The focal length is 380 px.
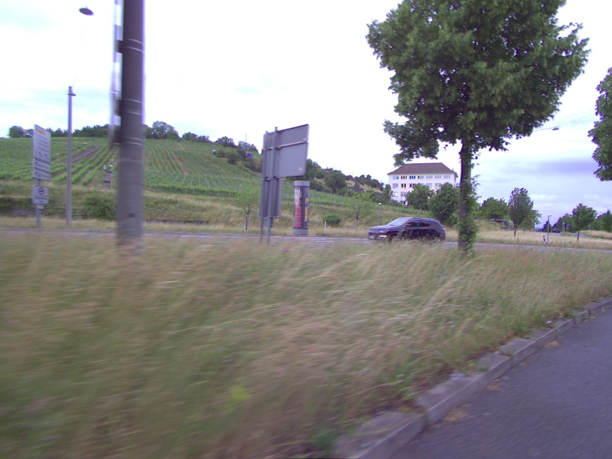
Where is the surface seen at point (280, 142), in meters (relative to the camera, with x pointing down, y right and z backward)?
(-2.13, -0.63, -9.67)

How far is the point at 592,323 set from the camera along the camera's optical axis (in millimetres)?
6343

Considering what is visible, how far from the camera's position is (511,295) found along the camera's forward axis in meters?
6.49

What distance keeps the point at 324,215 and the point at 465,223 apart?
162 ft

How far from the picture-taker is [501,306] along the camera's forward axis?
18.5 ft

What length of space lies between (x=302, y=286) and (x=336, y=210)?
56.1 metres

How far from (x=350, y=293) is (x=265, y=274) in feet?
4.98

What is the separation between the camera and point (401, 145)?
1045cm

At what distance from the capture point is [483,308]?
540 cm

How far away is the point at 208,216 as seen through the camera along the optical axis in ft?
166

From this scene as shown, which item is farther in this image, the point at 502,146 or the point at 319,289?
the point at 502,146

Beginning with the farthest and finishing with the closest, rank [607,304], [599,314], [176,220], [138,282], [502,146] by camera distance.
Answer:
1. [176,220]
2. [502,146]
3. [607,304]
4. [599,314]
5. [138,282]

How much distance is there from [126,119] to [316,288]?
12.7 ft

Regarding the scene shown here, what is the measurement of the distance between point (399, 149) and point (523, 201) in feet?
166

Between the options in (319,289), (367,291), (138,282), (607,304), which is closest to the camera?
(138,282)

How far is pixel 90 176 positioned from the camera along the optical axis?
78.8 meters

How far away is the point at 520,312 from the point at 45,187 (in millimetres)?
25314

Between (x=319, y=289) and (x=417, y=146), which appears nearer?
(x=319, y=289)

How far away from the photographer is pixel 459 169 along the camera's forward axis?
1058 cm

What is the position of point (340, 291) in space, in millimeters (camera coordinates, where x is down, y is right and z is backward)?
(764, 454, -4827)

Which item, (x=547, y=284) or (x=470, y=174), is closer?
(x=547, y=284)

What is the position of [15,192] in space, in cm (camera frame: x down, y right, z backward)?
(-435, -3581, -4792)

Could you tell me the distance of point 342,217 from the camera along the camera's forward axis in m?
67.6
